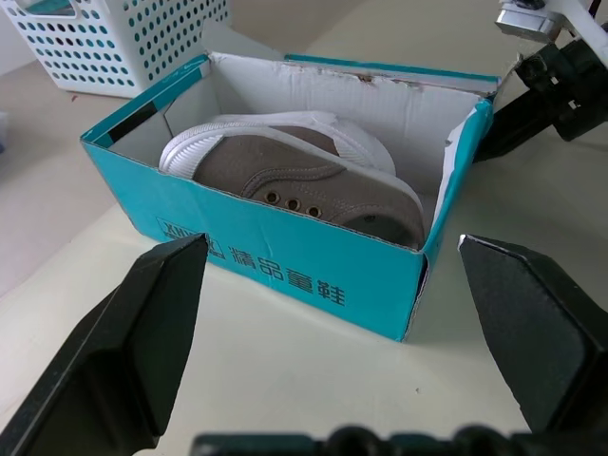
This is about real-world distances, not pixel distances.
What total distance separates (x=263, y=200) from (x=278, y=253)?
0.028 m

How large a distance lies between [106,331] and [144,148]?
0.644ft

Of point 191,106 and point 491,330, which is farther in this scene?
point 191,106

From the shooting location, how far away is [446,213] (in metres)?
0.148

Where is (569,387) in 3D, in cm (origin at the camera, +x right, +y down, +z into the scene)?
(4.5, 2.7, 6.3)

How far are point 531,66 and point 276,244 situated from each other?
0.630ft

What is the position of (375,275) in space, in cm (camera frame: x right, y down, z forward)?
(3.0, 1.9, 15.9)

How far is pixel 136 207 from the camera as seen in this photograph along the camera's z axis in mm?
227

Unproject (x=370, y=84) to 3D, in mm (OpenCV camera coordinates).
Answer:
(39, -87, 223)

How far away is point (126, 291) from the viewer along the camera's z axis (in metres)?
0.068

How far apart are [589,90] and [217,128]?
0.214 metres

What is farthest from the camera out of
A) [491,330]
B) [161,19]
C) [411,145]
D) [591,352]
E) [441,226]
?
[161,19]

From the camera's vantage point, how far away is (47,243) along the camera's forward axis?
0.834 ft

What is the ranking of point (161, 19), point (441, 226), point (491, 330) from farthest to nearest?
1. point (161, 19)
2. point (441, 226)
3. point (491, 330)

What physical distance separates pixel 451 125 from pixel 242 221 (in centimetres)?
13.2

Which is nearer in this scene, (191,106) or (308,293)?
(308,293)

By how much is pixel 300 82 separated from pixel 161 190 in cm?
11.6

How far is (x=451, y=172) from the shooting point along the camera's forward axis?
16.5 cm

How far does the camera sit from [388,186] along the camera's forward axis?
195 mm

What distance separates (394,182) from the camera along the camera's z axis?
0.649ft

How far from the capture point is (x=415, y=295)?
0.157 meters

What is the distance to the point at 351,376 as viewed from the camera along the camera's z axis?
18.2 cm

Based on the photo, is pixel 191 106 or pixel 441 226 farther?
pixel 191 106
